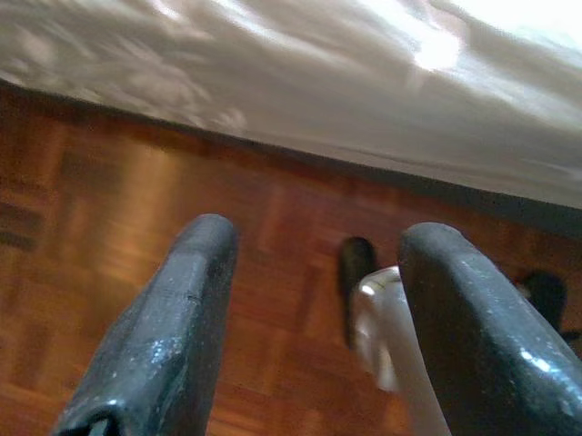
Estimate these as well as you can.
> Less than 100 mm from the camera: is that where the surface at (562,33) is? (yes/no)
No.
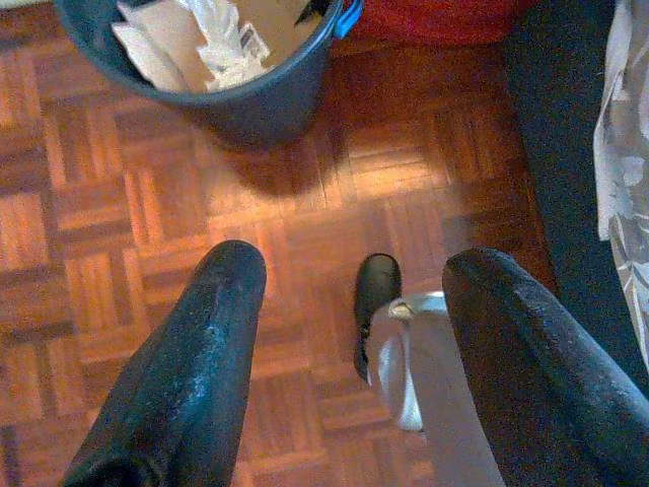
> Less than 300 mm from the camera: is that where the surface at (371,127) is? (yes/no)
No.
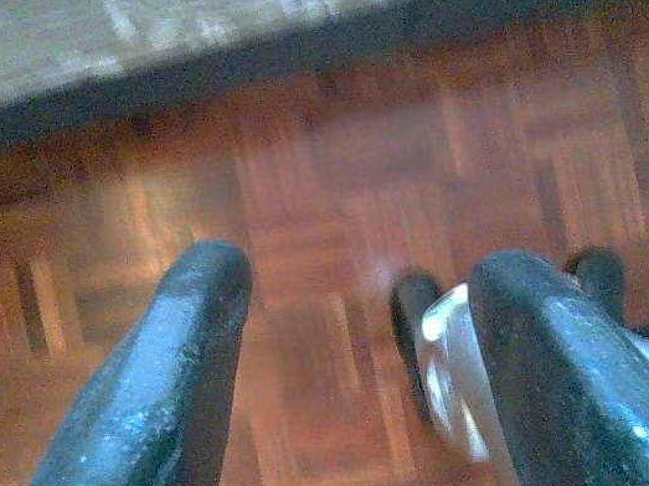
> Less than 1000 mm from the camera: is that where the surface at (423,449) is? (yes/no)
Yes.
